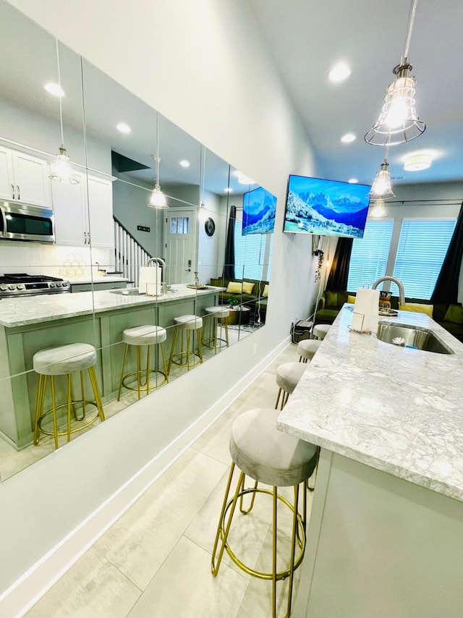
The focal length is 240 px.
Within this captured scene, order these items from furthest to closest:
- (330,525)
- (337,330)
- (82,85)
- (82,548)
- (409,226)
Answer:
1. (409,226)
2. (337,330)
3. (82,548)
4. (82,85)
5. (330,525)

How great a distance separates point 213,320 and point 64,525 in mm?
1509

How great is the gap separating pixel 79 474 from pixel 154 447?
512 millimetres

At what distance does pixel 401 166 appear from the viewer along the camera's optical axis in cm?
423

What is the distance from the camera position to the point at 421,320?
220cm

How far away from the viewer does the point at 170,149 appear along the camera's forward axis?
1.34 m

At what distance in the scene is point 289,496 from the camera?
1.60 meters

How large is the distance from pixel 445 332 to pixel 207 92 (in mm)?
2371

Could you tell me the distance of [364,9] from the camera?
1708 millimetres

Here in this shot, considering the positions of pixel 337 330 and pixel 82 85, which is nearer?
pixel 82 85

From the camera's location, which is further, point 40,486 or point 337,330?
point 337,330

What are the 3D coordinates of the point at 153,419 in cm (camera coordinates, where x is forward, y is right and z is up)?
(155, -50, -71)

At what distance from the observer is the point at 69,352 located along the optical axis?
1058mm

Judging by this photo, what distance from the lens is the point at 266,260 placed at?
9.34 ft

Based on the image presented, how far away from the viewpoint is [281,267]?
3350 millimetres

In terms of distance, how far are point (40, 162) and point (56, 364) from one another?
77 centimetres

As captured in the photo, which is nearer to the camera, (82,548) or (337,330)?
(82,548)

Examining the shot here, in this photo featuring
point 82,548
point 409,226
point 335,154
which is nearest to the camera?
point 82,548

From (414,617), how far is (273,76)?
135 inches

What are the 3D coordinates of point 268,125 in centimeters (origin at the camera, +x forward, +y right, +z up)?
(236, 36, 179)

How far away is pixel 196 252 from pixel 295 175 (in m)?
2.24

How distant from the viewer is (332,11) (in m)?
1.74

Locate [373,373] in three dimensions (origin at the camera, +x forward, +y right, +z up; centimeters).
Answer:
(107, 63, -28)
